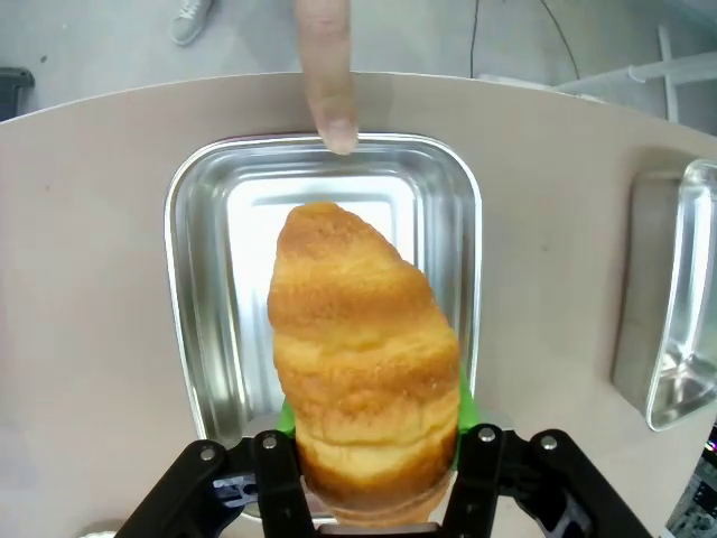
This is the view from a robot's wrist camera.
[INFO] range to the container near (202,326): 16.9cm.
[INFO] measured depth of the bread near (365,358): 9.8cm.
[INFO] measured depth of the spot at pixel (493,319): 23.3cm.
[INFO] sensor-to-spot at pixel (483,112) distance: 20.4cm.
